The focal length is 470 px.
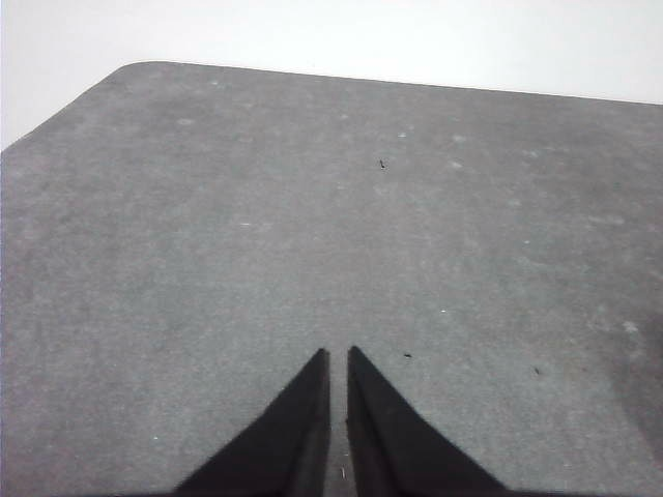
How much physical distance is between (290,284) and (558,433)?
0.564 feet

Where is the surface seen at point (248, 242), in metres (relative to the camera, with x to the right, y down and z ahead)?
(-0.066, -0.004, 0.340)

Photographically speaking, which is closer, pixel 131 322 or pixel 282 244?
pixel 131 322

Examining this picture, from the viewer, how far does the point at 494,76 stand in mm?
689

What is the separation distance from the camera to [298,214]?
376 mm

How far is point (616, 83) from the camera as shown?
0.696 m

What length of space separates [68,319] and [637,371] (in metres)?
0.324

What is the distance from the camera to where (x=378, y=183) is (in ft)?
1.415

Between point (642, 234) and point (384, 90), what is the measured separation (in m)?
0.384

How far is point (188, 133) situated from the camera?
0.484 metres

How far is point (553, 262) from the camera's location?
352 millimetres

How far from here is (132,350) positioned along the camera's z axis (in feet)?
0.827

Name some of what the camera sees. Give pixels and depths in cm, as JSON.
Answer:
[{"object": "desk", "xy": [136, 72], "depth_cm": 63.1}]

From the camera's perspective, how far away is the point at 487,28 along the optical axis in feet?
2.135

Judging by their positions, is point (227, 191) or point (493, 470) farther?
point (227, 191)

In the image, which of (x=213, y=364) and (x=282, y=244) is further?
(x=282, y=244)

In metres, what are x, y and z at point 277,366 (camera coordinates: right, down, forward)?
(-0.033, 0.063, 0.251)

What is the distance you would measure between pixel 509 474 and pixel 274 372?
0.400ft
